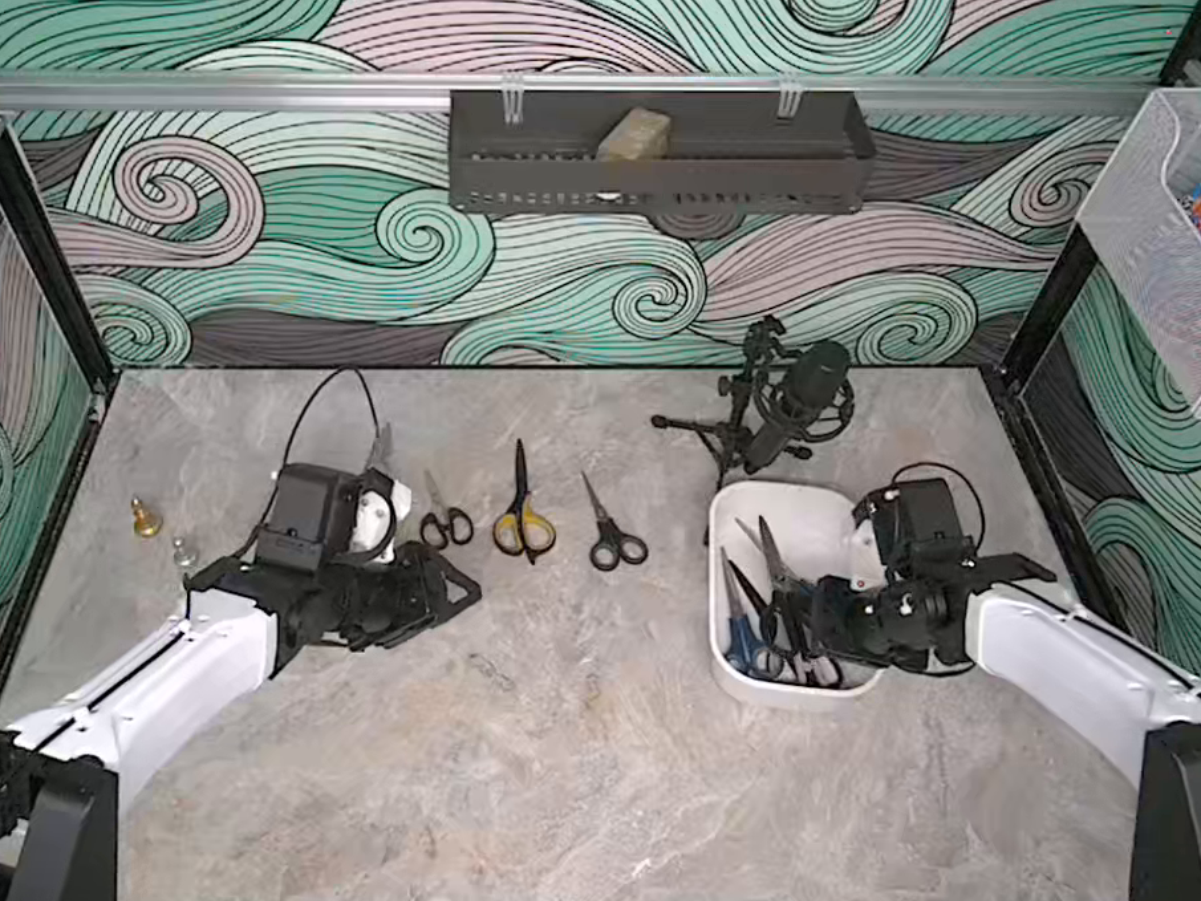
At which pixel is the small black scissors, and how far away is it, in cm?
(439, 524), 108.7 cm
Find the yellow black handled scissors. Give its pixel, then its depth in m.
(522, 526), 1.070 m
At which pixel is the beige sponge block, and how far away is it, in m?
(638, 134), 0.936 m
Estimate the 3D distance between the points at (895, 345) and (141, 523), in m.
0.956
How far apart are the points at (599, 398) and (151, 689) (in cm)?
77.9
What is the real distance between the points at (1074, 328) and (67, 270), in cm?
121.0
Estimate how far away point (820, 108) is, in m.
0.964
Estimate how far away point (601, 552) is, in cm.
106.2
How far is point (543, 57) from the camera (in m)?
0.965
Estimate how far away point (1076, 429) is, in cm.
115.9
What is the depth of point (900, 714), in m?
0.938
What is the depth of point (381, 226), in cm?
112.3
